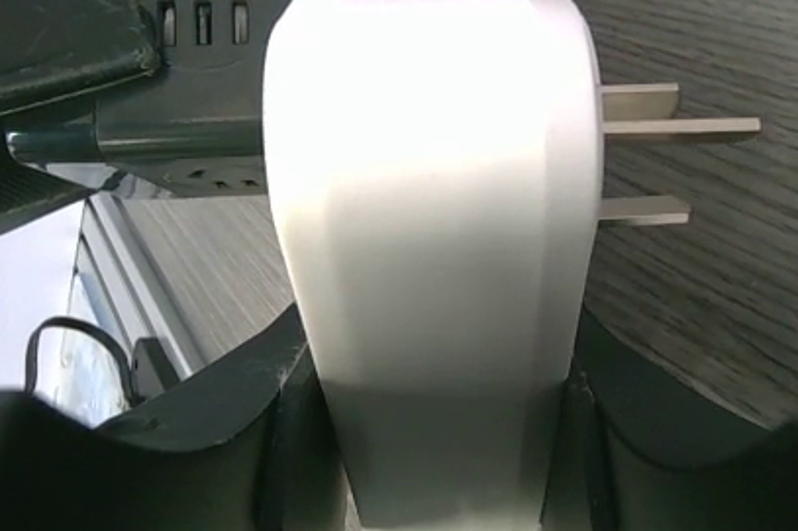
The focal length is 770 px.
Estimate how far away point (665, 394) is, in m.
0.09
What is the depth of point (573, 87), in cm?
7.5
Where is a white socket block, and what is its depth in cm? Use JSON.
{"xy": [434, 110], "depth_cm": 7.3}
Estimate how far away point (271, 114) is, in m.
0.07
